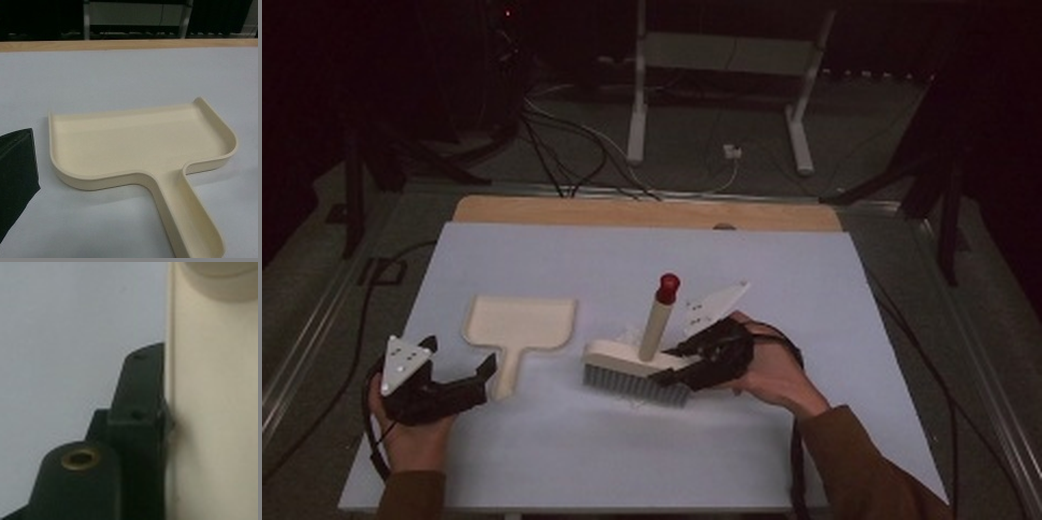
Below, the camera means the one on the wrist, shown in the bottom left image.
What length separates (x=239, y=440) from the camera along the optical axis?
0.273ft

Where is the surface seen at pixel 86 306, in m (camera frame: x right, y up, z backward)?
(-0.022, 0.046, -0.260)

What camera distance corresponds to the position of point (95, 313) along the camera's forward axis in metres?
0.257

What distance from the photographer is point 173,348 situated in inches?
3.61

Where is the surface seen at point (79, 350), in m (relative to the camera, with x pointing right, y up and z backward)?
(-0.024, 0.021, -0.248)

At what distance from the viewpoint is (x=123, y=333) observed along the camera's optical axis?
24.7cm

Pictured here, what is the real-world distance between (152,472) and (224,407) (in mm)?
18

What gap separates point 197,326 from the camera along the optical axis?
9.2 centimetres

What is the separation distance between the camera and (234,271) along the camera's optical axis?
87 millimetres

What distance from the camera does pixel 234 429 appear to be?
0.084m

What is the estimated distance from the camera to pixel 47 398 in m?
0.240

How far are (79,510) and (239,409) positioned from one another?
0.036 meters

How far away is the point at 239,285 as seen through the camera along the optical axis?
0.292 ft

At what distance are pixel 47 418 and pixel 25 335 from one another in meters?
0.053

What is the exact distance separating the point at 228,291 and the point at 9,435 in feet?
0.552

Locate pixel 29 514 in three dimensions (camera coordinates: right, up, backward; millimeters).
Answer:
(-12, -16, -64)
